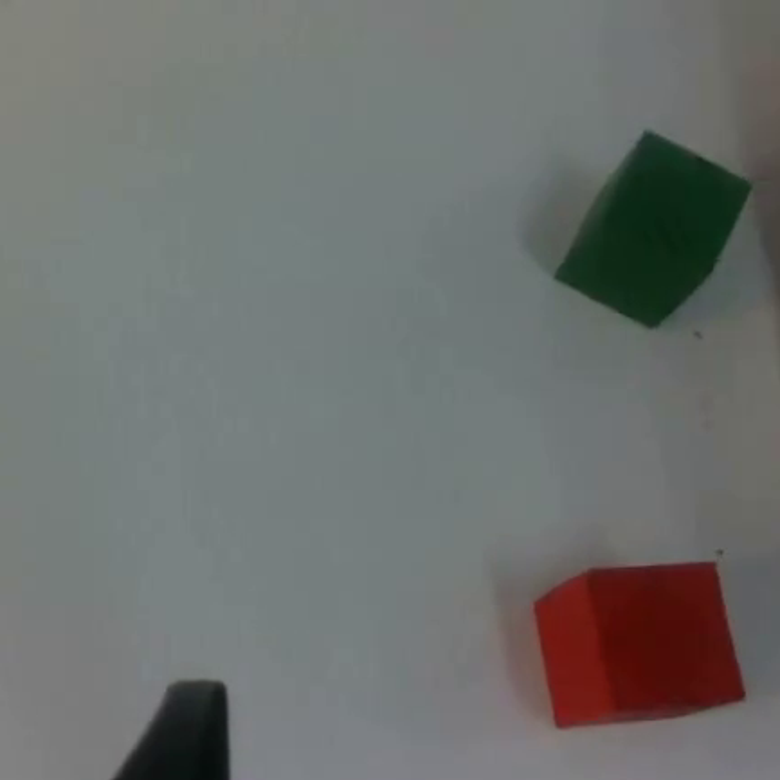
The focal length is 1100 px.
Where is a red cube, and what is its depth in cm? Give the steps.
Position in the image: (634, 642)
Opposite edges: (543, 660), (729, 625)
Size in pixels = √((729 − 543)² + (660 − 625)²) = 189 px
Real size ≈ 6.8 cm
Depth = focal length × real size ÷ size in pixels = 1100 × 6.8 ÷ 189 = 39.6 cm
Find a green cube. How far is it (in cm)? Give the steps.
Position in the image: (653, 224)
Opposite edges: (595, 200), (716, 264)
Size in pixels = √((716 − 595)² + (264 − 200)²) = 137 px
Real size ≈ 5.5 cm
Depth = focal length × real size ÷ size in pixels = 1100 × 5.5 ÷ 137 = 44.2 cm
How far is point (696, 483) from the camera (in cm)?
46.0
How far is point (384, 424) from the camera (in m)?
0.454
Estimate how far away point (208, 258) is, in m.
0.473
